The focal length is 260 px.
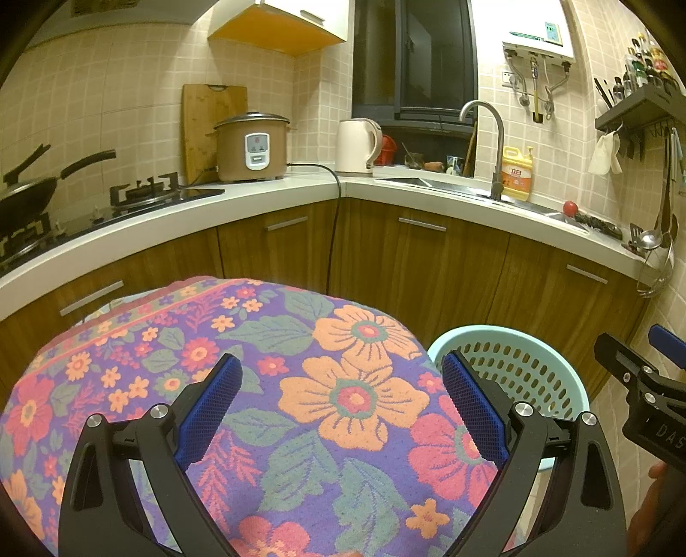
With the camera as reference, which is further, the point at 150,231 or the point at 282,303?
the point at 150,231

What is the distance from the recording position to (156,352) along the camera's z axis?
241mm

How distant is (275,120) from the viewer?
73.6 cm

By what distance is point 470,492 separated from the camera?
0.418 feet

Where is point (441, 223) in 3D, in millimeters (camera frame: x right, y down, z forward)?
(273, -164, 679)

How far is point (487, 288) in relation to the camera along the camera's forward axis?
2.177 feet

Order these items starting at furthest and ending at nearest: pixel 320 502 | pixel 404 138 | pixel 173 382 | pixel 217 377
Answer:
pixel 404 138, pixel 173 382, pixel 320 502, pixel 217 377

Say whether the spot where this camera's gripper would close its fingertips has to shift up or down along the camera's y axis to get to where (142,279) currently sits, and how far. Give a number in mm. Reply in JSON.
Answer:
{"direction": "up", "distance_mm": 41}

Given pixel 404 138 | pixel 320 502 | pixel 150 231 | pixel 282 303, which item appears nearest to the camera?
pixel 320 502

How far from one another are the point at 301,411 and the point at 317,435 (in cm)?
2.7

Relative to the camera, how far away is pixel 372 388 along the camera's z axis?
0.223 metres

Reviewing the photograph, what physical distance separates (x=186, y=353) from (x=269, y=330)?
3.97 inches

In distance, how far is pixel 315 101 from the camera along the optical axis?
1083mm

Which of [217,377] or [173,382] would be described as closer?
[217,377]

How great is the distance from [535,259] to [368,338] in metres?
0.556

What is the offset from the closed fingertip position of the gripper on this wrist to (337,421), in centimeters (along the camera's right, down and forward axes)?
(-0.4, 7.6, 6.1)

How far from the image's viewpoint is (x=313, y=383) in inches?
8.96

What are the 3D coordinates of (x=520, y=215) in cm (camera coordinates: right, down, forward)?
(44.0, -16.9, 53.1)

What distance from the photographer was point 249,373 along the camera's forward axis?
233 millimetres

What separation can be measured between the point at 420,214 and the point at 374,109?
95.8 cm

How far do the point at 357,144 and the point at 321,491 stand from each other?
1035mm

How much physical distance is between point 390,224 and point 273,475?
728mm

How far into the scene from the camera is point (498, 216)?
56.5cm

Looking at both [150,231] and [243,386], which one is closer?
[243,386]

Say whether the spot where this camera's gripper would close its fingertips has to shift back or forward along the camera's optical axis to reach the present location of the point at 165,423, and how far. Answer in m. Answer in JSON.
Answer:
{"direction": "back", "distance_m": 0.072}

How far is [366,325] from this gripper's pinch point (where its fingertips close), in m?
0.174

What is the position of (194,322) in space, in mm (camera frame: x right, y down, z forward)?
(-187, 49, 295)
